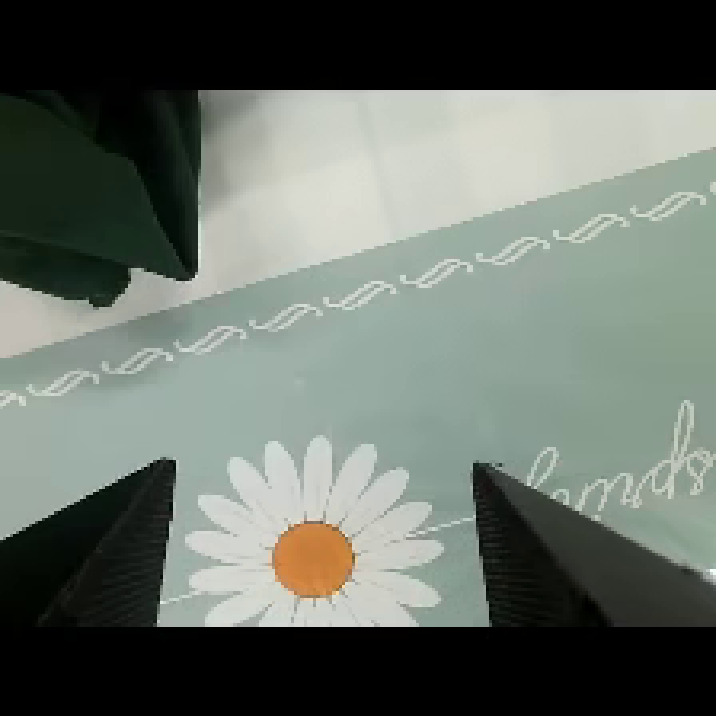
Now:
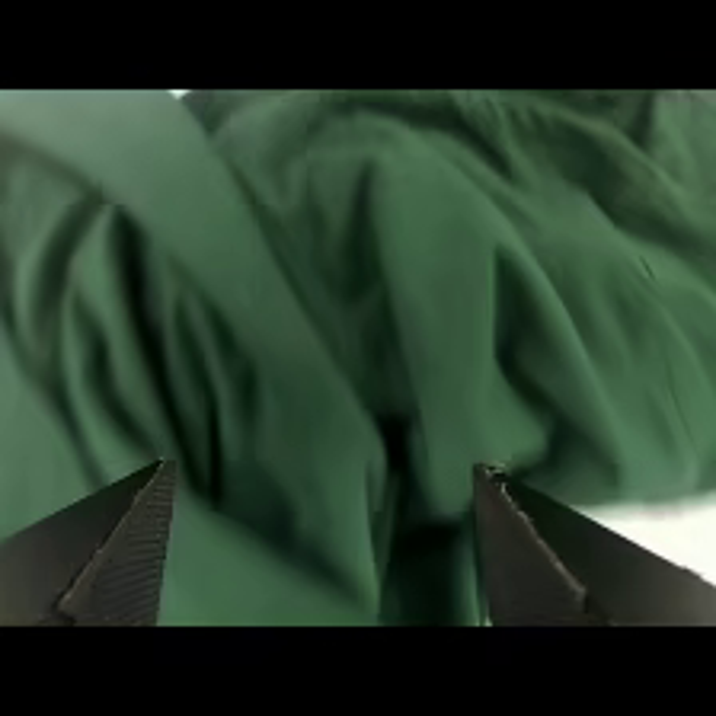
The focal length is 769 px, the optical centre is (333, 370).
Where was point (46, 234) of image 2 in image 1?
out of view
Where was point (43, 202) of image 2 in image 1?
out of view
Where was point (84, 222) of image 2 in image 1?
out of view
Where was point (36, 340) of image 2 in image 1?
out of view
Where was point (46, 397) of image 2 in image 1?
out of view
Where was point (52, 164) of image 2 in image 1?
out of view
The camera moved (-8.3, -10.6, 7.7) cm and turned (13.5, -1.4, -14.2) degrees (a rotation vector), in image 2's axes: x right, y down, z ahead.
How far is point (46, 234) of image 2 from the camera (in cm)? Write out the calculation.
Same point in image 1: out of view, so can't triangulate
Depth ≈ 27.7 cm
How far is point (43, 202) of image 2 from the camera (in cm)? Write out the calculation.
Same point in image 1: out of view, so can't triangulate
Depth ≈ 28.0 cm
